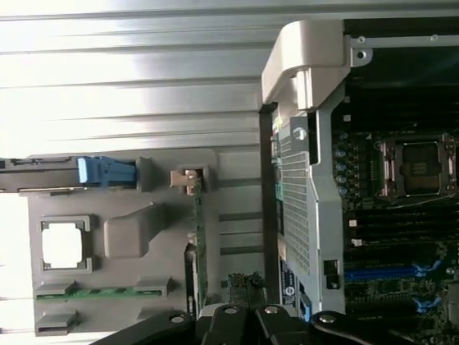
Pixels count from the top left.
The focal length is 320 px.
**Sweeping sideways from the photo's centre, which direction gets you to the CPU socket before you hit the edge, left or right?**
right

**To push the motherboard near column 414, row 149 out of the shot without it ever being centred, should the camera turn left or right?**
left

